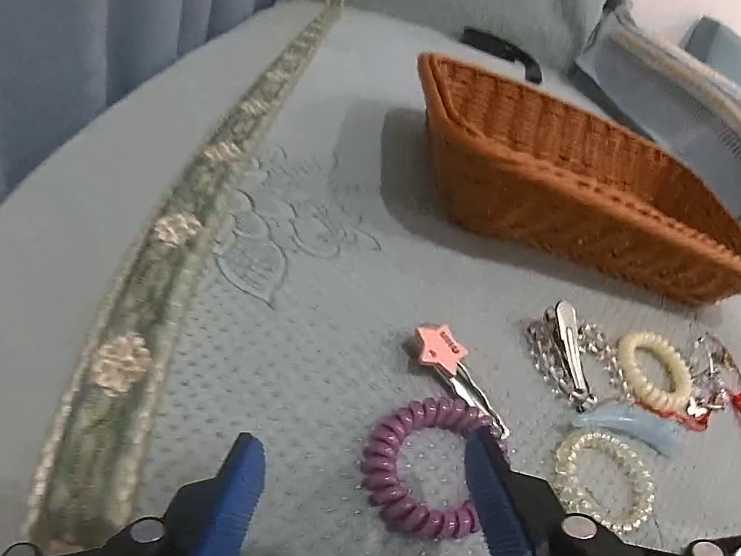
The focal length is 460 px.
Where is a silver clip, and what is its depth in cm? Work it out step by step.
Position in the image: (435, 346)
Edges: (418, 328), (509, 431)
Span in the image = sqrt((509 - 418)**2 + (431 - 328)**2) = 137 px
Physical span ~ 5.6 cm
Depth = focal length * physical span / span in the image = 460 * 5.6 / 137 = 18.8 cm
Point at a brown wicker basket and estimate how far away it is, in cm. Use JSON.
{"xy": [531, 169], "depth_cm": 19.9}
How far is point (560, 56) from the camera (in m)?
0.955
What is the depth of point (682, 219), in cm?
34.1
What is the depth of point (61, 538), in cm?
10.9
